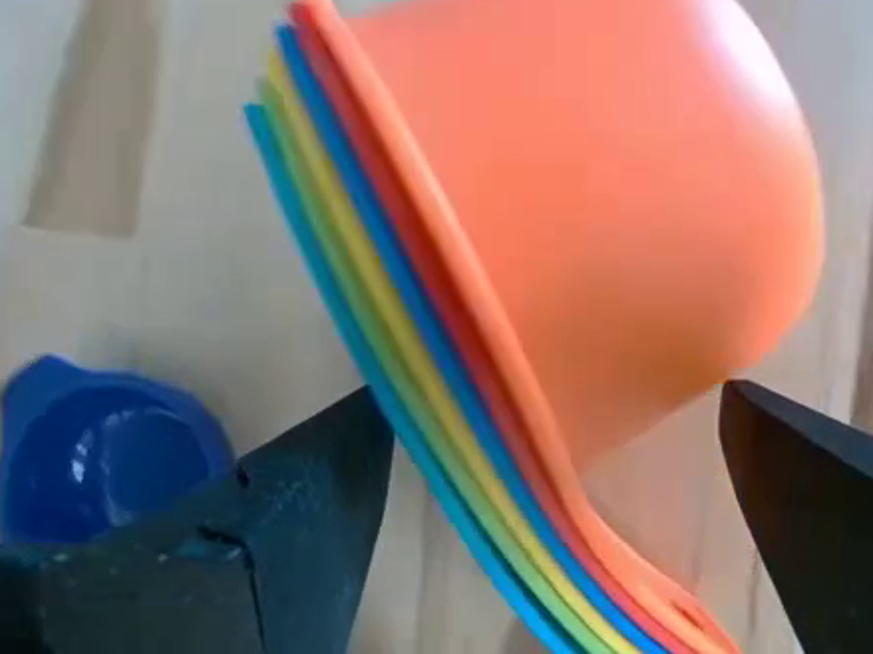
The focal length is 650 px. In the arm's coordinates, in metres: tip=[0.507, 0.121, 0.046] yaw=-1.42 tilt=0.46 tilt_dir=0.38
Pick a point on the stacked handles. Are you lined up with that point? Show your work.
Stacked handles: at (601, 575)
Where the gripper would land: (564, 408)
Error right in the picture: about 0.005 m
Error up in the picture: about -0.021 m
Picture right, in the arm's axes = (cos(yaw), sin(yaw)) = (cos(-1.42), sin(-1.42)) = (0.150, -0.989)
Picture up, in the arm's axes = (-sin(yaw), cos(yaw)) = (0.989, 0.150)
Move = error right * picture right + error up * picture up = 0.005 * (0.150, -0.989) + (-0.021) * (0.989, 0.150) = (-0.020, -0.008) m
Goal = tip + move = (0.507, 0.121) + (-0.020, -0.008) = (0.487, 0.113) m
Distance to move = sqrt((-0.020)^2 + (-0.008)^2) = 0.022 m
Lined up (within 0.02 m)? 0.022 >= 0.02, so no
